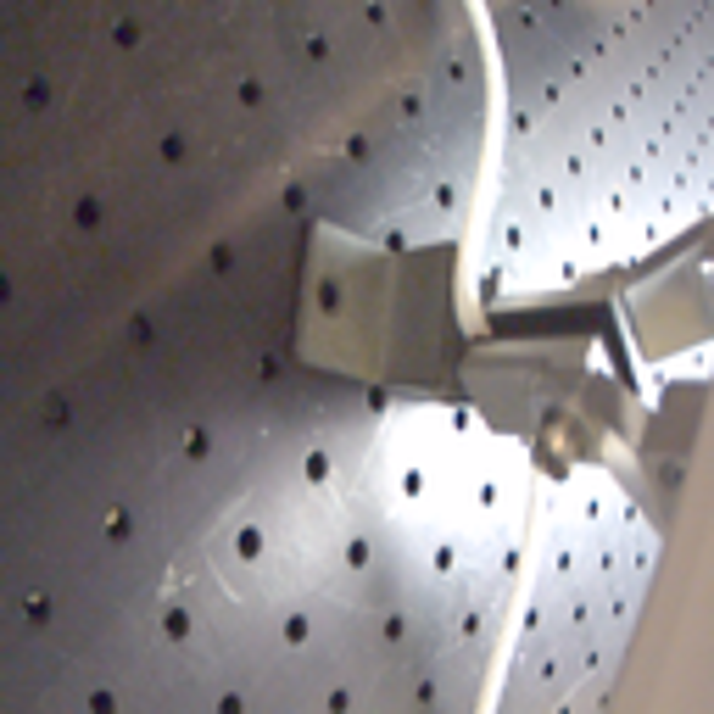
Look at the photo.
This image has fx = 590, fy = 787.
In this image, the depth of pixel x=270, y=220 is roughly 15 centimetres.
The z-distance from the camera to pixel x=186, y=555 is 14 centimetres.
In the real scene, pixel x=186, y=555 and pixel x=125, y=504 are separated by 2 centimetres, point to point.
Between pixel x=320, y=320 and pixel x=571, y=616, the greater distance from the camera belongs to pixel x=571, y=616.
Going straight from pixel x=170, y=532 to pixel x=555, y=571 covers 16 centimetres.
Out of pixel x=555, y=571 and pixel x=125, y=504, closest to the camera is pixel x=125, y=504.
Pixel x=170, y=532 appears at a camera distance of 13 centimetres.
